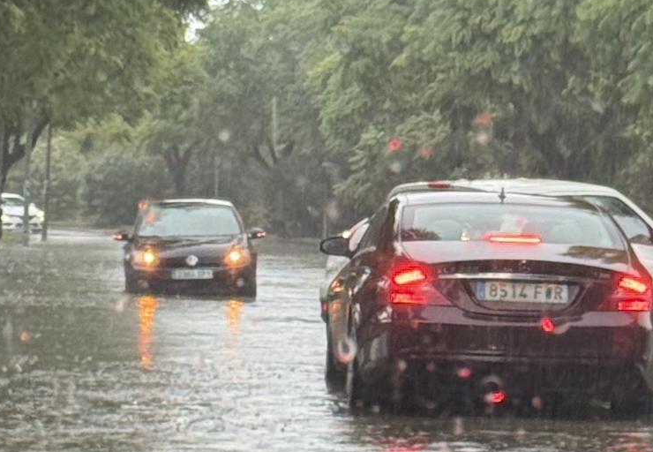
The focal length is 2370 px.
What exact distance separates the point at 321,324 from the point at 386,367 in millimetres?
12632

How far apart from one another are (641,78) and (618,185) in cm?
2078

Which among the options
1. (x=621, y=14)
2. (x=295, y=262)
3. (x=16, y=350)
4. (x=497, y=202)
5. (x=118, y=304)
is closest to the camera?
(x=497, y=202)

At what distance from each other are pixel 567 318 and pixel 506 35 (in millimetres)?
34433

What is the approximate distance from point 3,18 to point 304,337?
1018cm

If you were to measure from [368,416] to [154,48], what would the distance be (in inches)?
1411

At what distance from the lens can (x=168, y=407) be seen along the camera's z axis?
15212 mm

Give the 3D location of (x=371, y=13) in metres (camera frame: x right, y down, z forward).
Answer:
(1.27, -5.90, 66.10)

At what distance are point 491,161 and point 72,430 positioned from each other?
5241 centimetres

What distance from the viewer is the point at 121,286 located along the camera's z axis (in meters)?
37.2

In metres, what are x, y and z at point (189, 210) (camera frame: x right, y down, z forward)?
(-2.00, -0.22, 34.74)

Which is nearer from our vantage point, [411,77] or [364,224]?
[364,224]

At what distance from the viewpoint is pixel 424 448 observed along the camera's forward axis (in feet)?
42.1

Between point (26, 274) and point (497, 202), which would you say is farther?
point (26, 274)

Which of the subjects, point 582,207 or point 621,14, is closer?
point 582,207

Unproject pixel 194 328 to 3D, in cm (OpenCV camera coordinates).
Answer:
(-139, 108, 2497)

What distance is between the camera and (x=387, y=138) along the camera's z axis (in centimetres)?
7263

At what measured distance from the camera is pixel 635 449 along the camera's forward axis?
12921 millimetres

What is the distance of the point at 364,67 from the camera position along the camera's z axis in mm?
64503

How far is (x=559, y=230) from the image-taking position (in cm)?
1498

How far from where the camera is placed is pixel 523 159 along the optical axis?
5754 centimetres

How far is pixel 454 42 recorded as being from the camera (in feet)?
167

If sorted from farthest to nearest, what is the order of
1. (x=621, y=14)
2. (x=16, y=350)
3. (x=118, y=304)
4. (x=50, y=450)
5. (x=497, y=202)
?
(x=621, y=14) > (x=118, y=304) > (x=16, y=350) > (x=497, y=202) > (x=50, y=450)
